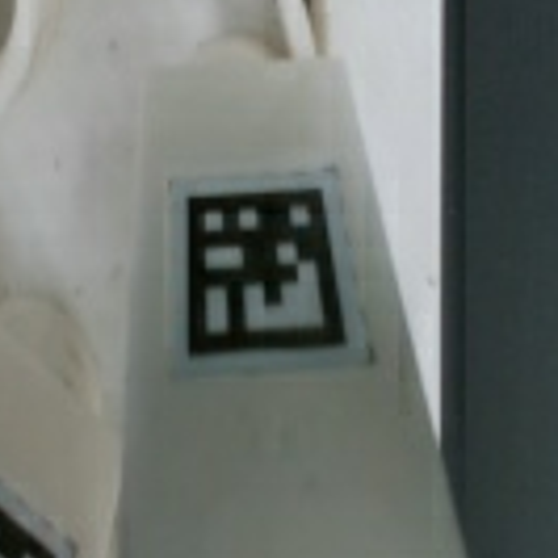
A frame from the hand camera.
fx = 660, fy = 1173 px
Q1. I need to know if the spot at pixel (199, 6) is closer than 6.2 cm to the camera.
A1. no

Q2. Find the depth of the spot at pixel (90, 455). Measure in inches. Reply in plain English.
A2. From the lens, the spot at pixel (90, 455) is about 5.2 in away.

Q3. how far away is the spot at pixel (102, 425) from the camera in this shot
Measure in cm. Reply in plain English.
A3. Looking through the camera, the spot at pixel (102, 425) is about 13.9 cm away.

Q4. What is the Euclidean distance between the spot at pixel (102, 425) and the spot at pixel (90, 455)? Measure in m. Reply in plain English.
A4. The distance of the spot at pixel (102, 425) from the spot at pixel (90, 455) is about 0.007 m.

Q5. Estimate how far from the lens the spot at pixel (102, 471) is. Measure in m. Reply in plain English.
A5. The camera sees the spot at pixel (102, 471) at a depth of 0.134 m.

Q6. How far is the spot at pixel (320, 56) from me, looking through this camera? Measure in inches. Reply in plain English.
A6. From where the picture was taken, the spot at pixel (320, 56) is about 4.8 in away.

